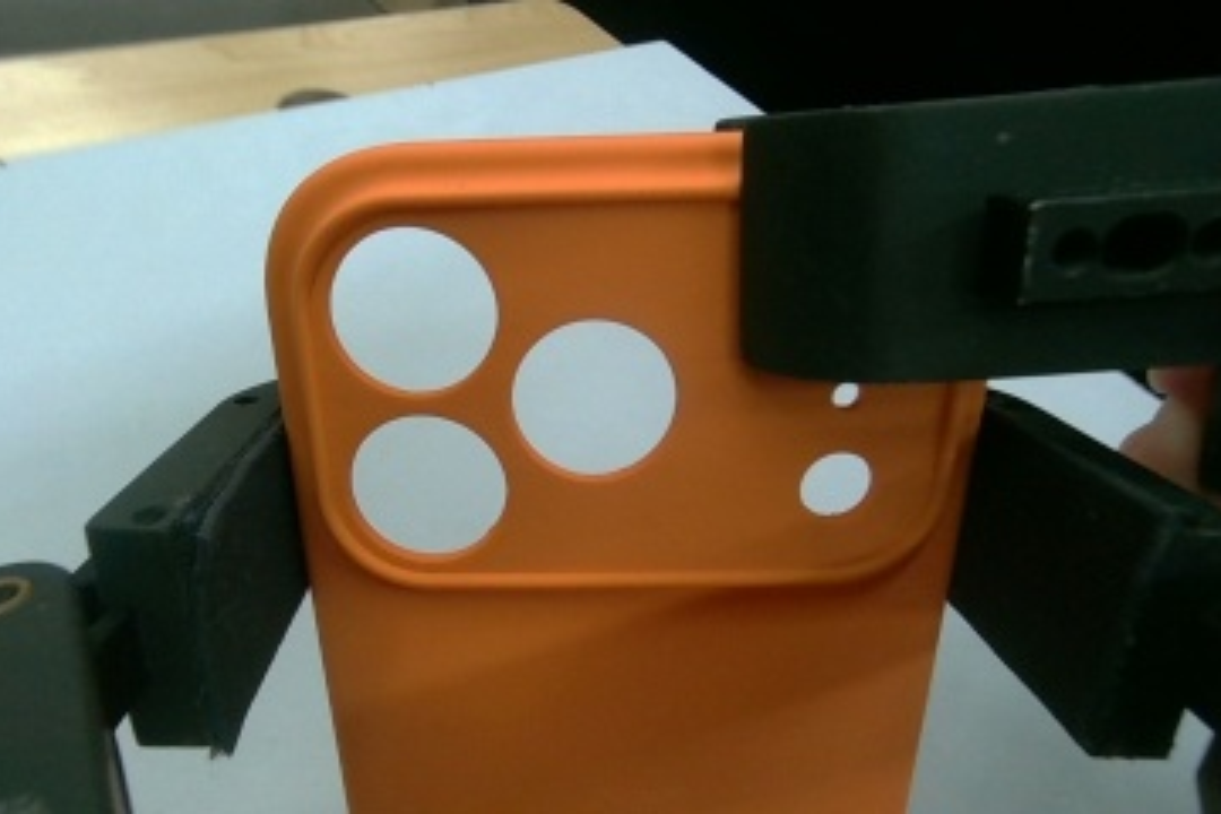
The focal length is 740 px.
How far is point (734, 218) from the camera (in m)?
0.064
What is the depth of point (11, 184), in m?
0.268
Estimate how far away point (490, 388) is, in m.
0.070
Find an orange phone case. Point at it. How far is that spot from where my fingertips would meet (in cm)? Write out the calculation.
Where the fingertips would meet: pixel (601, 420), depth ~ 11.2 cm
Orange phone case: pixel (659, 652), depth ~ 8.1 cm
Forward = object depth - fingertip depth = 8.1 - 11.2 = -3.1 cm
Right of the fingertips ~ 0.4 cm
Down from the fingertips ~ 2.5 cm
Total distance = sqrt(forward**2 + right**2 + down**2) = sqrt((-3.1)**2 + 0.4**2 + 2.5**2) = 4.0 cm
